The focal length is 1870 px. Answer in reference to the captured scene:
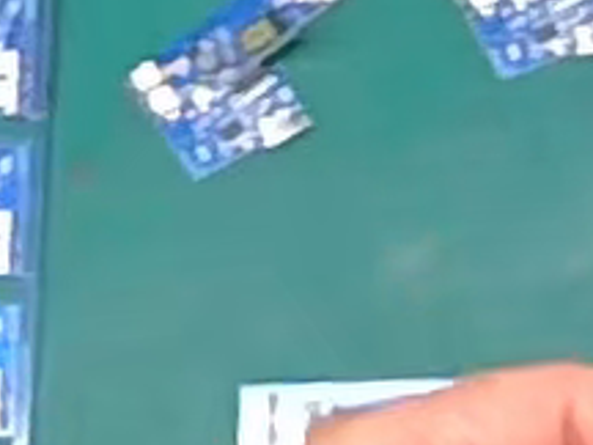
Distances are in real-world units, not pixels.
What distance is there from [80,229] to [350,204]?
0.064m

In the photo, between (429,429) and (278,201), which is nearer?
(429,429)

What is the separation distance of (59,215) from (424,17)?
0.325ft

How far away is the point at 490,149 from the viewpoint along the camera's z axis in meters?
0.442

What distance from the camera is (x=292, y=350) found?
1.465ft

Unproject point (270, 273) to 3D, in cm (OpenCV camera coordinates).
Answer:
(-0.6, 1.2, 45.0)

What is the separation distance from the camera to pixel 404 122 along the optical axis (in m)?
0.447

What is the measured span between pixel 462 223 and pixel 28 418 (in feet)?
0.369

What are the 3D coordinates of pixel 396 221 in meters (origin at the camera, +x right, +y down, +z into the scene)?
(0.024, 0.000, 0.446)

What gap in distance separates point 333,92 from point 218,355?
0.068m

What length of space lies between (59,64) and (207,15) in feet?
0.124

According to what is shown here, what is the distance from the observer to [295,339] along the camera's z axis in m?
0.447

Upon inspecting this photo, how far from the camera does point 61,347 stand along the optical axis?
45.3 centimetres

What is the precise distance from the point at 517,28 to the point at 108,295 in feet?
0.380

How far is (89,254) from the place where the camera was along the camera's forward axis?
1.492ft

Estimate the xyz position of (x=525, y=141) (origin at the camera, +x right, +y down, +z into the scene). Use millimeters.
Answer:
(54, -19, 441)

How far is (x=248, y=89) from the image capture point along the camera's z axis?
1.485 feet

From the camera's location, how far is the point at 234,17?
45.6cm

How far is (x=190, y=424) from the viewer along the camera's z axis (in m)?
0.446
